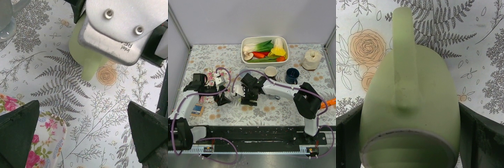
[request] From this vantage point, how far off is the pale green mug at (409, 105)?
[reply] 83 mm
